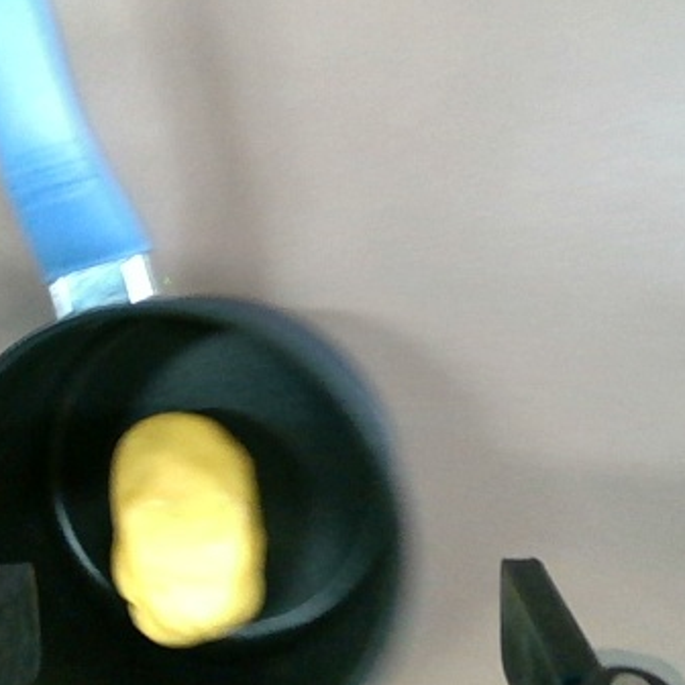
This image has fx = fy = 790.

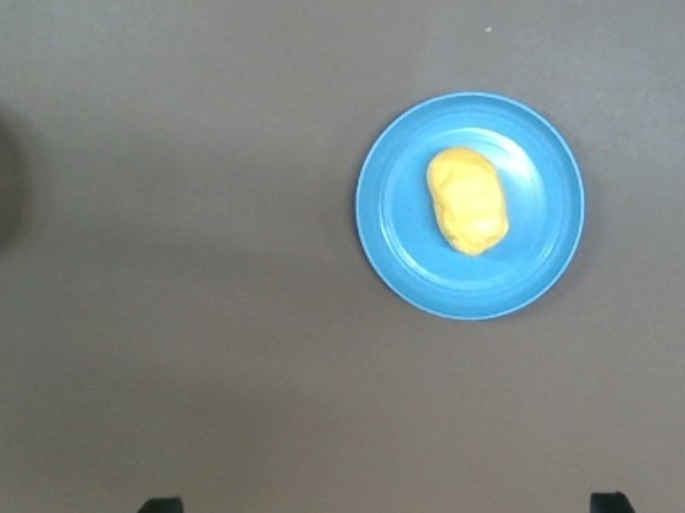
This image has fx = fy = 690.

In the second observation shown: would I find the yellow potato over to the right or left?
right
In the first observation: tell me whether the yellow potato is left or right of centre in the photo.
left
